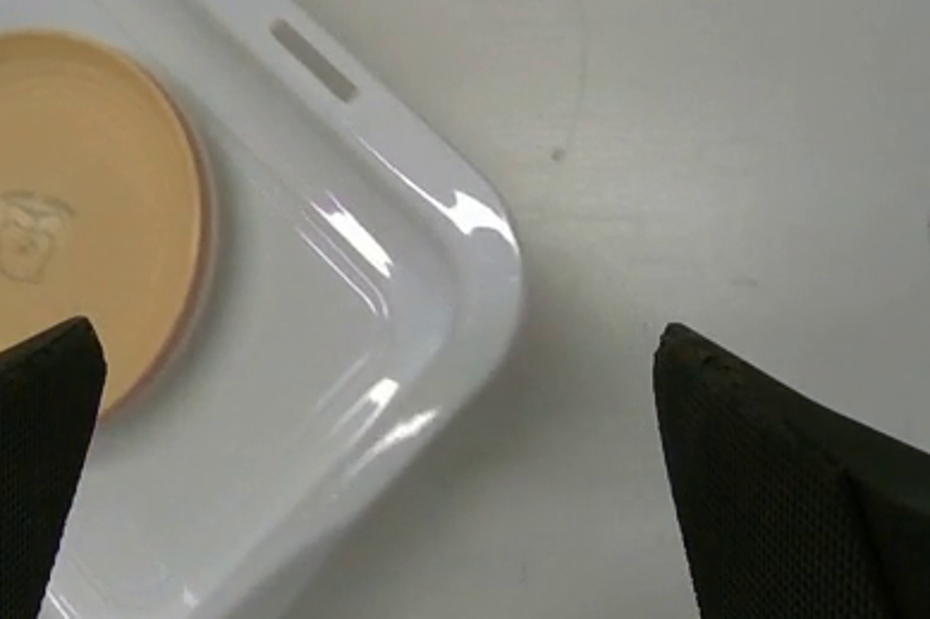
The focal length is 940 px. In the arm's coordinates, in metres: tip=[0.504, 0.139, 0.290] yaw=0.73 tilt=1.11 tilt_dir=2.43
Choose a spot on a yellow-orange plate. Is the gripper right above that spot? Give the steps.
Yellow-orange plate: at (22, 190)
Spot straight below the gripper: (560, 402)
Gap right in the image ≈ -0.251 m
Gap up in the image ≈ 0.101 m
Image right, in the arm's axes = (cos(yaw), sin(yaw)) = (cos(0.73), sin(0.73)) = (0.745, 0.667)
Image up, in the arm's axes = (-sin(yaw), cos(yaw)) = (-0.667, 0.745)
Move = gap right × image right + gap up × image up = -0.251 × (0.745, 0.667) + 0.101 × (-0.667, 0.745) = (-0.254, -0.092) m
New position = tip + move = (0.504, 0.139) + (-0.254, -0.092) = (0.250, 0.047) m
Length of the move = √((-0.254)² + (-0.092)²) = 0.270 m
Lined up (within 0.02 m)? 0.270 ≥ 0.02, so no
